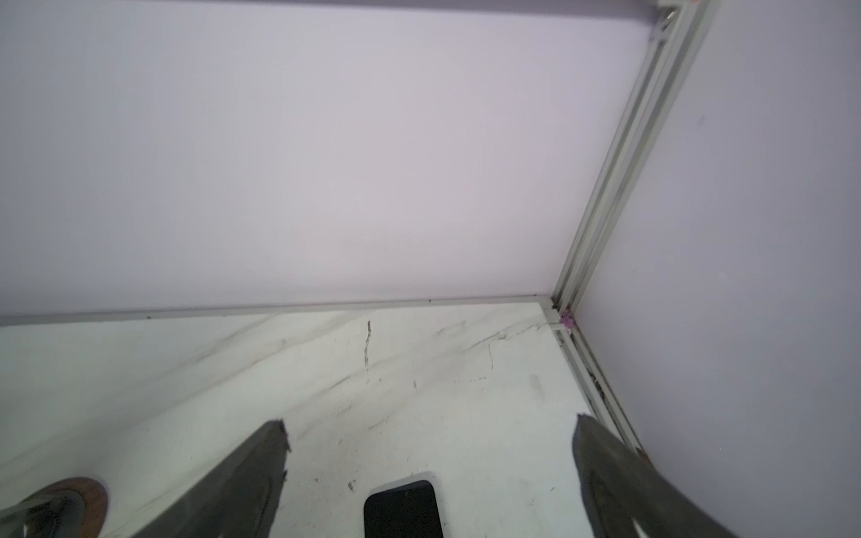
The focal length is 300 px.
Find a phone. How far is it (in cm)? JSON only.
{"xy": [402, 512], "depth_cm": 28.4}
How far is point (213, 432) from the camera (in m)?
0.34
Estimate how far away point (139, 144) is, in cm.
33.8
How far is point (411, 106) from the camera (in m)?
0.34
